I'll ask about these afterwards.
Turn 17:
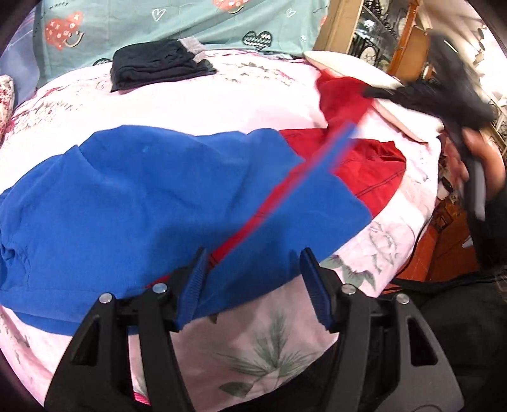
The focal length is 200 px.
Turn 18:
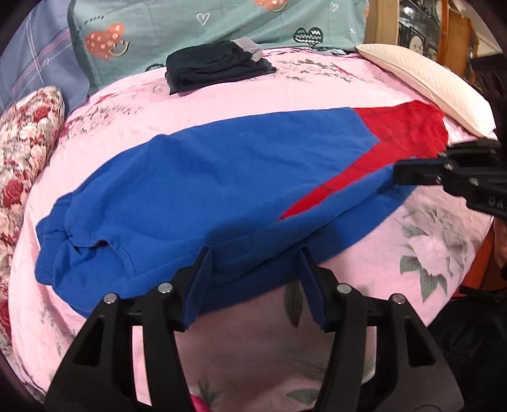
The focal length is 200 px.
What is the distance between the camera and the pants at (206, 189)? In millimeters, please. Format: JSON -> {"estimate_mm": 155}
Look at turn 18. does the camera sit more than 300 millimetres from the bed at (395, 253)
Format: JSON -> {"estimate": false}
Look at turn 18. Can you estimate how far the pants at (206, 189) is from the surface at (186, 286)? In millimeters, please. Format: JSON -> {"estimate_mm": 92}
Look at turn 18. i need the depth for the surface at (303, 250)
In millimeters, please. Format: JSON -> {"estimate_mm": 111}
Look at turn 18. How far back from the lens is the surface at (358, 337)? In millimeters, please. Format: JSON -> {"estimate_mm": 46}
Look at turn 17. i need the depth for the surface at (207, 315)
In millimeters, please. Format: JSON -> {"estimate_mm": 104}
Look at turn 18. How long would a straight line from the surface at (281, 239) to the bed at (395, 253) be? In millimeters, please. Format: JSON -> {"estimate_mm": 95}
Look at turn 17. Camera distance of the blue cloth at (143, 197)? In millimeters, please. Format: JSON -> {"estimate_mm": 137}
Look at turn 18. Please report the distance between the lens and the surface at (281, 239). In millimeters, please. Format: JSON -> {"estimate_mm": 125}
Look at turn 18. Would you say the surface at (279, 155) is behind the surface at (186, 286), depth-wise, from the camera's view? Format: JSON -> {"estimate": true}
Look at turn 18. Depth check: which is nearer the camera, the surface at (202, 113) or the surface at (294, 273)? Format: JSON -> {"estimate": "surface at (294, 273)"}
